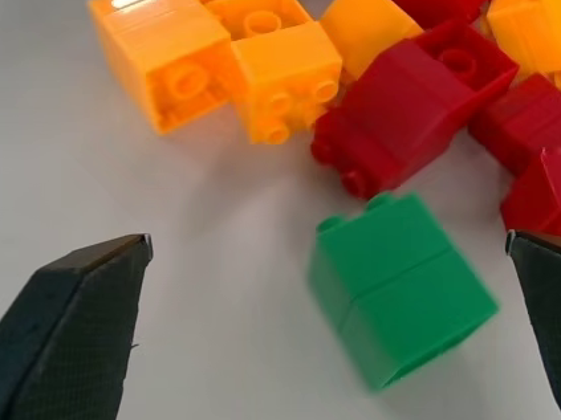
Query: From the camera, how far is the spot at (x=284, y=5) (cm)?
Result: 18.1 centimeters
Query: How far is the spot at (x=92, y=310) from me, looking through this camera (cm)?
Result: 7.6 centimeters
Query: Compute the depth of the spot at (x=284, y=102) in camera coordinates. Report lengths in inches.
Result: 6.5 inches
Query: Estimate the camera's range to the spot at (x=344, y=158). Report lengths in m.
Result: 0.165 meters
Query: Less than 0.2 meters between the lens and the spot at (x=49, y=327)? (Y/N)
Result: Y
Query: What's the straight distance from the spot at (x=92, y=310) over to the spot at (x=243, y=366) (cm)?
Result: 7.3 centimeters
